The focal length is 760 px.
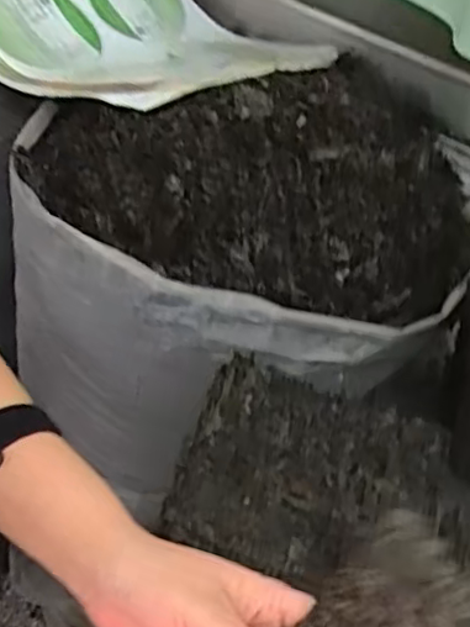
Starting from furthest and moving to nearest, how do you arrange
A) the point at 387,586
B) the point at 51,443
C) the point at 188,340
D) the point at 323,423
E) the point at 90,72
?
the point at 90,72 → the point at 188,340 → the point at 323,423 → the point at 51,443 → the point at 387,586

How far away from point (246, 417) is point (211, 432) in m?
0.038

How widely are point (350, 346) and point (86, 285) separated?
27.0 centimetres

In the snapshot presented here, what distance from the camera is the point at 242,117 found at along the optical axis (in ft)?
2.632

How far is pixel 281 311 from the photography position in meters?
0.748

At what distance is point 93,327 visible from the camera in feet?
2.599

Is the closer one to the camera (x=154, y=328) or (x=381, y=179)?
(x=154, y=328)

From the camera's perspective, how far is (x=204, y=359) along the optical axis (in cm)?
74.3

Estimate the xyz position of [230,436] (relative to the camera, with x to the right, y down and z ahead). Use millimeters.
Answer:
(-4, 100, 609)

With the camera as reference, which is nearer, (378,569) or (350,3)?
(378,569)

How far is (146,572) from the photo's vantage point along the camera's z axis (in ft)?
1.133

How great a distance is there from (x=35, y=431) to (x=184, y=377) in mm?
373

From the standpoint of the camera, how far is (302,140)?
0.813m

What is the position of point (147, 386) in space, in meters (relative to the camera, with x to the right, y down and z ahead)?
(-0.094, 0.080, 0.808)

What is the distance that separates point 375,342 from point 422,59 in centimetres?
44.3

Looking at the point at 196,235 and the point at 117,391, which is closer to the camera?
the point at 196,235

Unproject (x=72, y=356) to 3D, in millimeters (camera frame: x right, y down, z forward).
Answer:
(-182, 50, 846)

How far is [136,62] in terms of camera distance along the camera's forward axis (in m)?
1.014

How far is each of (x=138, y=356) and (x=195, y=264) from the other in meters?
0.110

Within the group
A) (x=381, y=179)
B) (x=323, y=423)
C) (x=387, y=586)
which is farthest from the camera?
(x=381, y=179)

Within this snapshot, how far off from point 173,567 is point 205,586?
0.019m

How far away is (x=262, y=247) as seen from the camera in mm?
760

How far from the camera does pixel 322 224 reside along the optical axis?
79.8 centimetres
